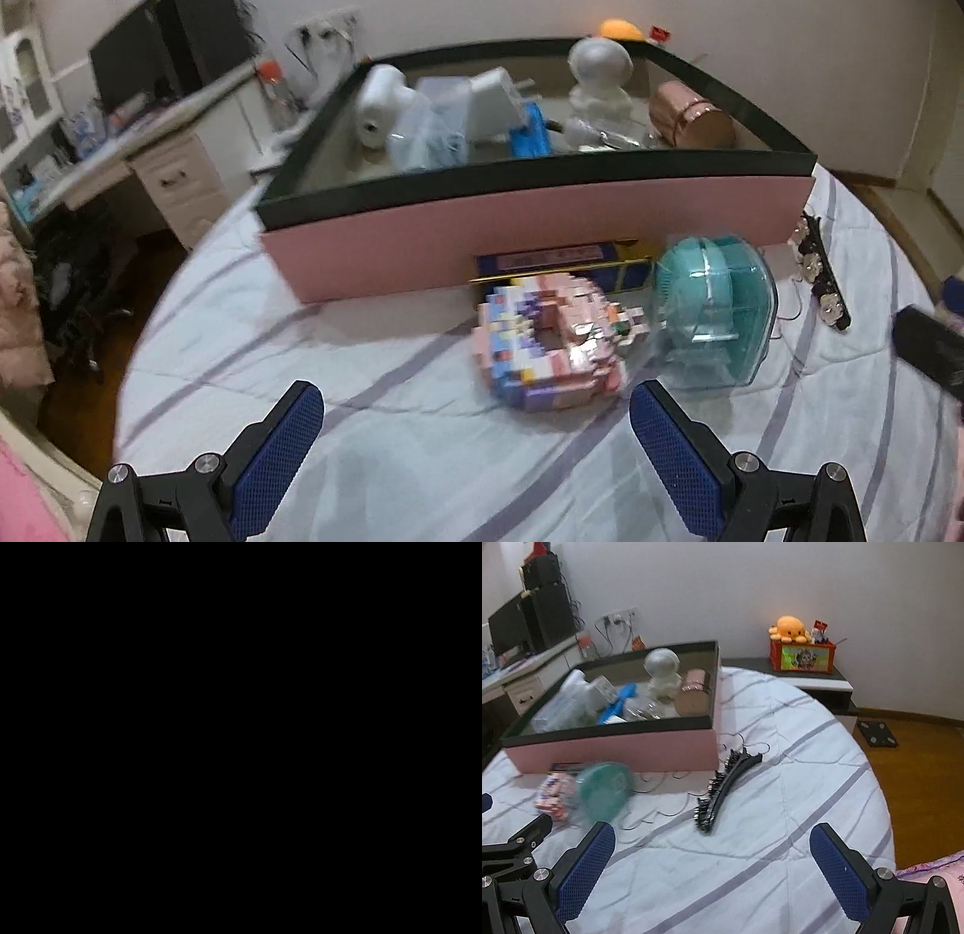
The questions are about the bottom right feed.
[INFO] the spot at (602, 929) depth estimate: 10.2cm
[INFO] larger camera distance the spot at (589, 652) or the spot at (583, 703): the spot at (589, 652)
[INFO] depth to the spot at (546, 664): 88.2cm
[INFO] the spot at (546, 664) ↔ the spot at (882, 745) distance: 197.3cm
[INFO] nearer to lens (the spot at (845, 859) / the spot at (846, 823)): the spot at (845, 859)
